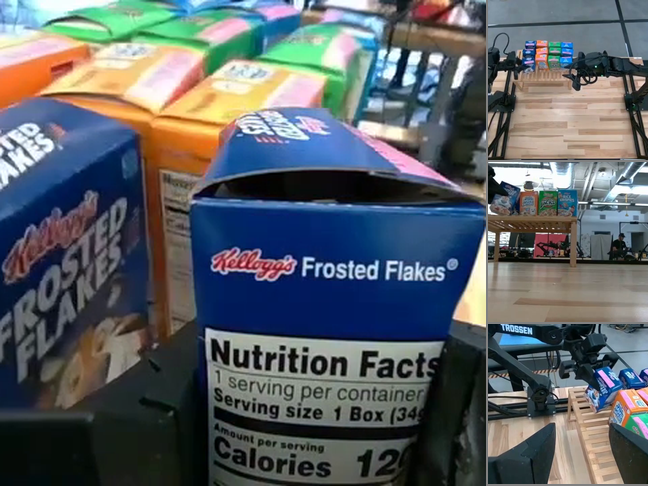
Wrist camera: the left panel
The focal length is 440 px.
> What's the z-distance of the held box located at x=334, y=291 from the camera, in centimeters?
The held box located at x=334, y=291 sits about 6.6 centimeters away.
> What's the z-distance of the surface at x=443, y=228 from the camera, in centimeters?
The surface at x=443, y=228 sits about 6.3 centimeters away.
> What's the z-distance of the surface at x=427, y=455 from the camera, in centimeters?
The surface at x=427, y=455 sits about 6.9 centimeters away.
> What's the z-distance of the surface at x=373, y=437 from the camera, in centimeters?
The surface at x=373, y=437 sits about 7.2 centimeters away.
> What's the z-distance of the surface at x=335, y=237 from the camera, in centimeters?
The surface at x=335, y=237 sits about 6.4 centimeters away.
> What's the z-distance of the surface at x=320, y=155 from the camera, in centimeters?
The surface at x=320, y=155 sits about 7.4 centimeters away.
